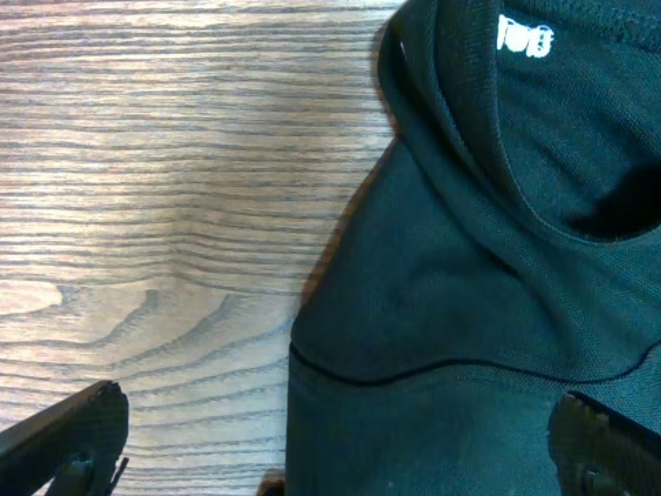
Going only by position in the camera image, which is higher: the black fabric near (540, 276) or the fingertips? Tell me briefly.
The black fabric near (540, 276) is higher in the camera image.
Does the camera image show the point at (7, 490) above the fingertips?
No.
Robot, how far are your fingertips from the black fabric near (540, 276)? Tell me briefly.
86mm away.
